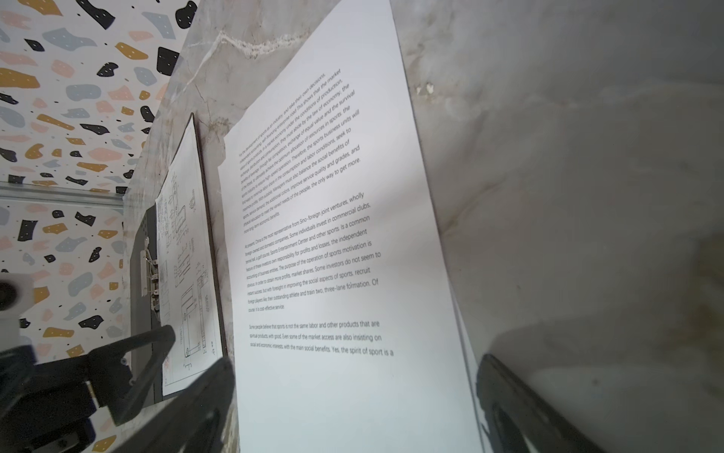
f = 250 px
**Question:** How far is the metal clip located at (151,275) from where the picture was taken?
Options: 25 cm | 41 cm
**Answer:** 41 cm

**Question:** How far is the surface at (313,227) from where the picture was taken?
Options: 30 cm | 17 cm
**Answer:** 17 cm

**Question:** How far is the surface at (140,344) from where the picture was taken?
Options: 31 cm | 22 cm
**Answer:** 22 cm

**Question:** How far is the surface at (220,196) from where the picture was taken?
Options: 15 cm | 86 cm | 48 cm | 27 cm
**Answer:** 27 cm

